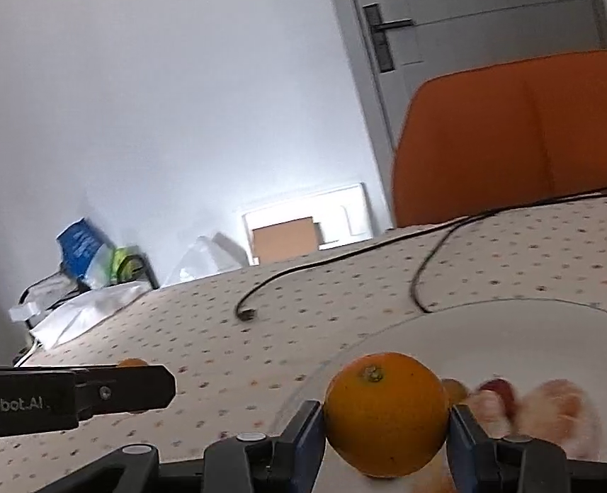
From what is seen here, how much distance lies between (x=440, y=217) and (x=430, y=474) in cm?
55.0

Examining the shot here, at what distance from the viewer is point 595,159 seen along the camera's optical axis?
2.280 ft

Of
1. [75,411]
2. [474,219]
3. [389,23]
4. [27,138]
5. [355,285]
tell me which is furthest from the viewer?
[27,138]

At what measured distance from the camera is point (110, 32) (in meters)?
1.816

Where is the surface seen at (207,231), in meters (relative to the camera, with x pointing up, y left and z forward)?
(0.061, 0.373, 2.024)

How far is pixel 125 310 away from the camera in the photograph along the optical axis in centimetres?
66.8

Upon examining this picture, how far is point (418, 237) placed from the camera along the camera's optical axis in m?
0.574

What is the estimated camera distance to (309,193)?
6.162 feet

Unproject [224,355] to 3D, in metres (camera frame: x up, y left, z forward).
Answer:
(-0.093, 0.071, 0.454)

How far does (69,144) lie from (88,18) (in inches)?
20.26

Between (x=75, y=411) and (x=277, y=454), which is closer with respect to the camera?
(x=277, y=454)

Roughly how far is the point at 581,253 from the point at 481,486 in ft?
1.281

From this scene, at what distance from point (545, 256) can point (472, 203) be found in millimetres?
311

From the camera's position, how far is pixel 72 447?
0.383 meters

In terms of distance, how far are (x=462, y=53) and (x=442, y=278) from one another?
4.502 ft

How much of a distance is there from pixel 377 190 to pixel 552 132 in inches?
43.50

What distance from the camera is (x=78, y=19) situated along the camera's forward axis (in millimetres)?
1820

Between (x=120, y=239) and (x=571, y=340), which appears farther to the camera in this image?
(x=120, y=239)

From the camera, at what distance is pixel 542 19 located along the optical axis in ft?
4.897

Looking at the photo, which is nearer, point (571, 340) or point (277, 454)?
point (277, 454)

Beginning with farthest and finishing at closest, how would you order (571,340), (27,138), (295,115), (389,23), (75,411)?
(27,138) → (295,115) → (389,23) → (571,340) → (75,411)

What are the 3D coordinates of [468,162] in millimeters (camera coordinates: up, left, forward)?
(125, -237, 738)

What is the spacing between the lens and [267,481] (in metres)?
0.090
